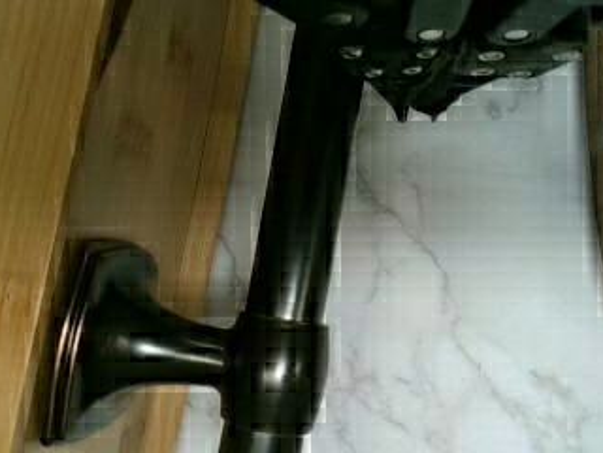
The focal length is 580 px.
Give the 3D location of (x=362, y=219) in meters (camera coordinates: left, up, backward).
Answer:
(-0.024, 0.003, -0.231)

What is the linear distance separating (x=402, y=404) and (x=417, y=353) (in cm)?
2.0

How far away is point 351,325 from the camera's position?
0.23m

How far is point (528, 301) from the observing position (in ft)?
0.71

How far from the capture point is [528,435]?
8.45 inches

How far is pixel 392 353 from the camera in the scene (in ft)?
0.73

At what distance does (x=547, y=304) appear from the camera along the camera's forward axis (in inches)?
8.49

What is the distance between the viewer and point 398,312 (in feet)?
0.73

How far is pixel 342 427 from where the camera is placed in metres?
0.23

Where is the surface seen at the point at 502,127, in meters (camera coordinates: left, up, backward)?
(-0.077, 0.038, -0.224)

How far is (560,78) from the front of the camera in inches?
8.91

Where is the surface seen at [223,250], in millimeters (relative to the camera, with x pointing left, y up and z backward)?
(31, -9, -231)

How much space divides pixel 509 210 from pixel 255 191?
0.10 meters

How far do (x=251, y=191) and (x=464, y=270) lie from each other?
8.8cm

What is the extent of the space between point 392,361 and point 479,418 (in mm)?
37

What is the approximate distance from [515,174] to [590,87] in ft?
0.14

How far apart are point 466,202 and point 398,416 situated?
0.277 feet

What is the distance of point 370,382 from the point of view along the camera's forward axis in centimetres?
22.4
